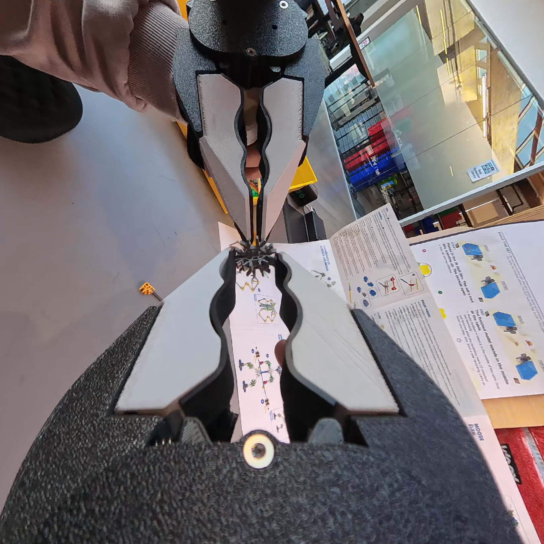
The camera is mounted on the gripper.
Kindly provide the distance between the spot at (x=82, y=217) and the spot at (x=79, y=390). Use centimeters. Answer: 28.4
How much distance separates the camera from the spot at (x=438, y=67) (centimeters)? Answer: 454.1
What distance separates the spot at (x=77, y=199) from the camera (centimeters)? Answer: 28.3
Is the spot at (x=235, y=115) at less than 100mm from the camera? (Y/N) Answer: N
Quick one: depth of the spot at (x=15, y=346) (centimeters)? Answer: 20.1
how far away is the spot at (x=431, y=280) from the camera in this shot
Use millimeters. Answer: 510
